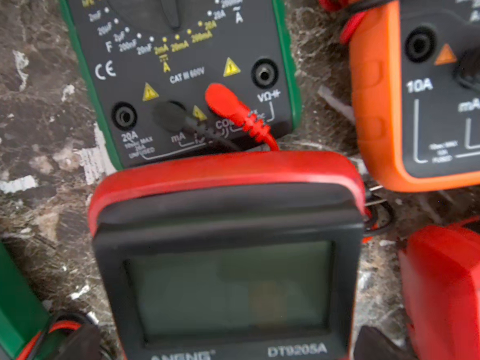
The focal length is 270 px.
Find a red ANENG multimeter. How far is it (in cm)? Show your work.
Pixel: (224, 293)
Edges: (106, 289), (355, 289)
Apparent size = 355 − 106 = 249 px
Physical size ≈ 7.7 cm
Depth = focal length × physical size ÷ apparent size = 270 × 7.7 ÷ 249 = 8.3 cm
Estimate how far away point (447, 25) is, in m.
0.083
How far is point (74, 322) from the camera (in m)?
0.140
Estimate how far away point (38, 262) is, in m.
0.142
